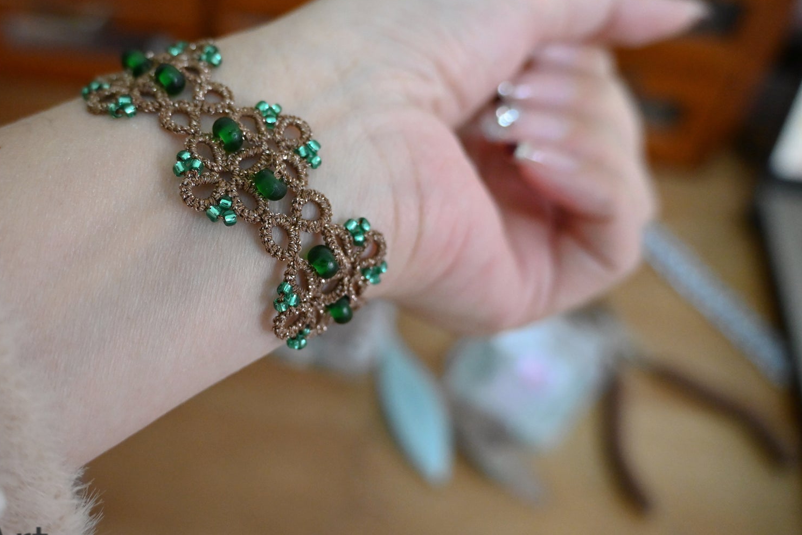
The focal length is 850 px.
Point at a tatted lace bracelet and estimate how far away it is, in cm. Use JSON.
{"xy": [255, 173], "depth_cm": 14.3}
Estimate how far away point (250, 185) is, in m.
0.14
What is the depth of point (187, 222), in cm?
14.3
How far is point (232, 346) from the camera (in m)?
0.15
